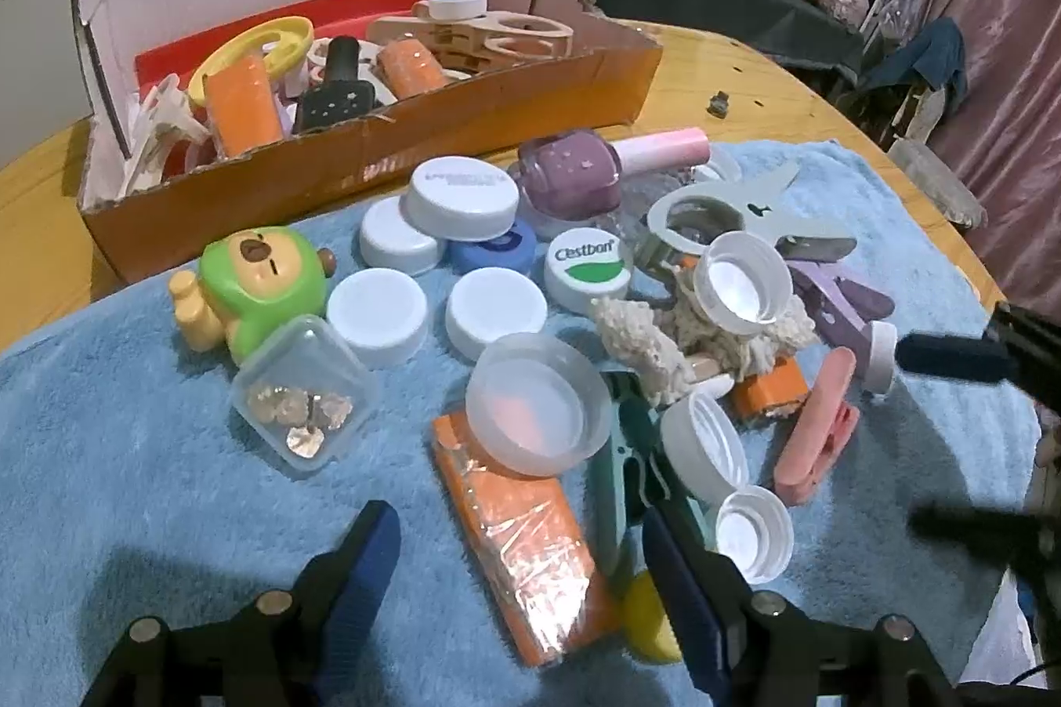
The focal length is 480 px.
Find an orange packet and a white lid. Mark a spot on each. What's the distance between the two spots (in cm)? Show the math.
Orange packet: at (520, 526), depth ≈ 11.9 cm
White lid: at (455, 197), depth ≈ 14.8 cm
Difference across the image ≈ 10.0 cm
Depth difference = 14.8 − 11.9 = 2.9 cm
Distance = √(difference across the image² + depth difference²) = √(10.0² + 2.9²) = 10.4 cm
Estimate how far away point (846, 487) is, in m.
0.15
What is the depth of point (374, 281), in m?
0.14
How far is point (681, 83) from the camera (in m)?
0.31
